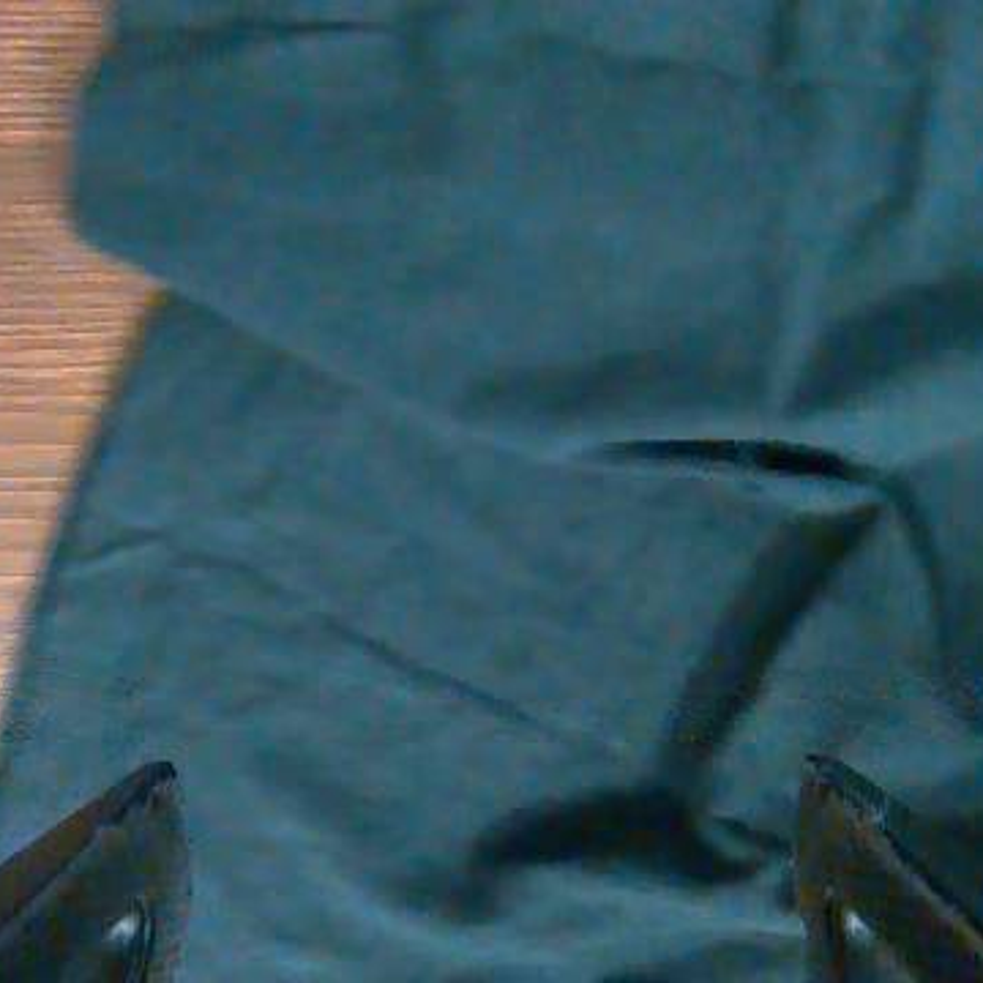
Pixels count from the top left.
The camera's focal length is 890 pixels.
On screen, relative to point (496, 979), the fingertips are higher.
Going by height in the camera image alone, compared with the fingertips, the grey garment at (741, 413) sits higher.
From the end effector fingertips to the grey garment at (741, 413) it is 6.0 inches.
